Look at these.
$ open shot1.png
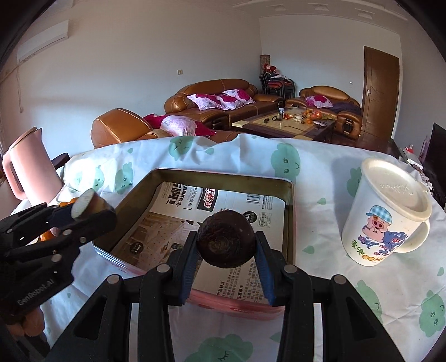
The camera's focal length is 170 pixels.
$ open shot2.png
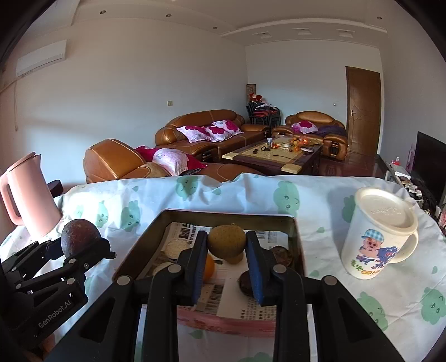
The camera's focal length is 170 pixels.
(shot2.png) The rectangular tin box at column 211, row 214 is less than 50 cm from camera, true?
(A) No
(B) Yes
B
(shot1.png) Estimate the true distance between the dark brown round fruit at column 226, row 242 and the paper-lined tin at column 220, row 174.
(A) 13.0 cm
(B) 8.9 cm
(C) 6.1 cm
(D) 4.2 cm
A
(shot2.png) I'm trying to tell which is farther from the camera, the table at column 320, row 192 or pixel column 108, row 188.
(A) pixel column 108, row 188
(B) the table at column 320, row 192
A
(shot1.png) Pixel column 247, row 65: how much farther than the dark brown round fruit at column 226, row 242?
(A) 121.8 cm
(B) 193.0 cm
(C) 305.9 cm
C
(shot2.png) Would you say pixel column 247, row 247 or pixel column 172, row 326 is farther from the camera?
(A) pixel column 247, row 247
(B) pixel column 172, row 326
A
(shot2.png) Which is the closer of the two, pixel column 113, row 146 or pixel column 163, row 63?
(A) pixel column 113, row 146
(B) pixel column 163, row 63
A
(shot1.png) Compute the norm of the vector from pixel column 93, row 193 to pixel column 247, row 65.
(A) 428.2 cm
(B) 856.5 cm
A
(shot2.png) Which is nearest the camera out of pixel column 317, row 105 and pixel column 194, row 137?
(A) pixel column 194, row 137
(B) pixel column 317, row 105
A
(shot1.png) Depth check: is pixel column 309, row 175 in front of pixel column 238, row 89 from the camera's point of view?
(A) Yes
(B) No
A
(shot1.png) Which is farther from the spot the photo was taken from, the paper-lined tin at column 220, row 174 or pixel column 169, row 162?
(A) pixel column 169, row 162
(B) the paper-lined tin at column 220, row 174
A
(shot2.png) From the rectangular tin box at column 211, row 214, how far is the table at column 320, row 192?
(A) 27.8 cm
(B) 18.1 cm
B
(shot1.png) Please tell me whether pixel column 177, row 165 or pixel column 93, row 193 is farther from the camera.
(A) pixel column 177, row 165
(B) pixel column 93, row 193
A
